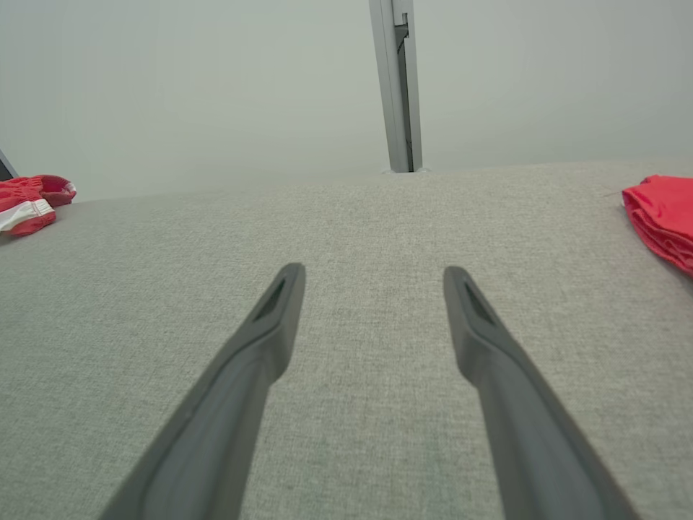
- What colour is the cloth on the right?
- The cloth on the right is red.
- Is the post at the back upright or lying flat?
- The post is standing upright.
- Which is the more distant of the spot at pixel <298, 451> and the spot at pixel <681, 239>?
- the spot at pixel <681, 239>
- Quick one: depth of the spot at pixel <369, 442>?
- 15 centimeters
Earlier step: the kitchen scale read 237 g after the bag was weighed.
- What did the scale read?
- 237 g
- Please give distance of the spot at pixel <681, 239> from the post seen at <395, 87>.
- 53 centimeters
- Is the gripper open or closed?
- The gripper is open.
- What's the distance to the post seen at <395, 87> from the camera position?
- 61 centimeters
